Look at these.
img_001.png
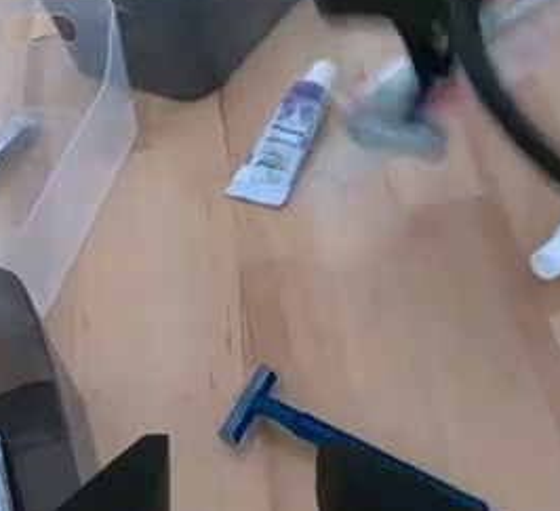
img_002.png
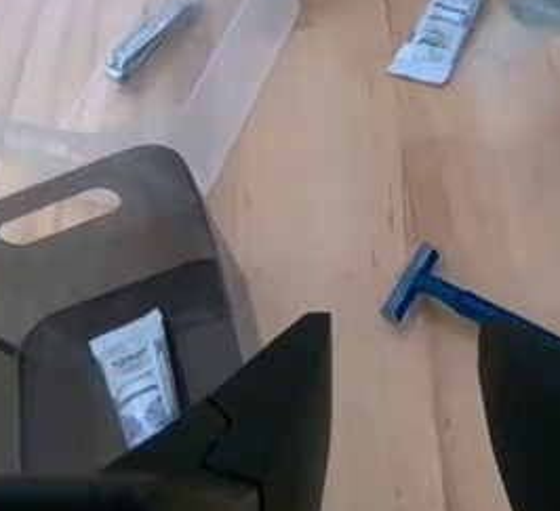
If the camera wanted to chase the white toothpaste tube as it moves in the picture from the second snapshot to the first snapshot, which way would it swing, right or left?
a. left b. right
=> a
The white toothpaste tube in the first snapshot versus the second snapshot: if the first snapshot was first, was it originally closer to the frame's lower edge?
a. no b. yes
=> b
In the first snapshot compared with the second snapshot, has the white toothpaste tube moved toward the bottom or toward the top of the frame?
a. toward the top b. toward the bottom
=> b
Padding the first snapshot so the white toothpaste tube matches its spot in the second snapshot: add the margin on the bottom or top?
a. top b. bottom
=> b
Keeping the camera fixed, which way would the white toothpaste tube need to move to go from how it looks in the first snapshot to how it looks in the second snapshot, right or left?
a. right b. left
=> a
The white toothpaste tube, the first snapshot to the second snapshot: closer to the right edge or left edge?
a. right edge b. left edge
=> a
